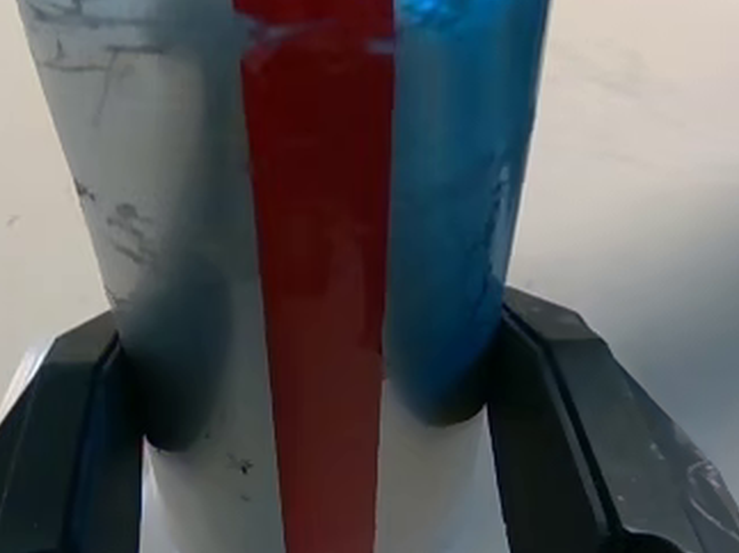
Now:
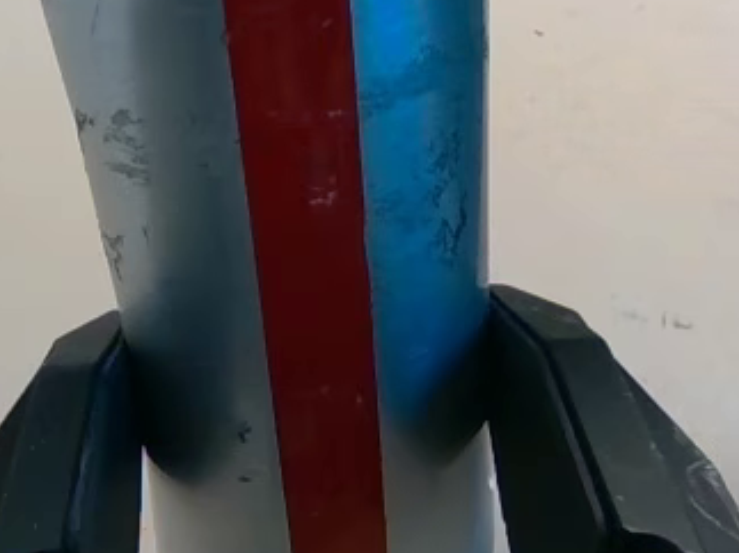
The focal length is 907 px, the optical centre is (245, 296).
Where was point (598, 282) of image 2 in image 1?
hidden
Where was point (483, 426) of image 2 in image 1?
on the gripper
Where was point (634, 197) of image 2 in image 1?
hidden
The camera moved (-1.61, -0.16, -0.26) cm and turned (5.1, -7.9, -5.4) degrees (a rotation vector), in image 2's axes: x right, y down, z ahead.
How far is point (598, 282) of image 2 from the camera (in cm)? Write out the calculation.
Same point in image 1: hidden, so can't triangulate
Depth ≈ 29.6 cm
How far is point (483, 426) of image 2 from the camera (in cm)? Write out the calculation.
Same point in image 1: it moves with the camera, so can't triangulate
Depth ≈ 11.5 cm
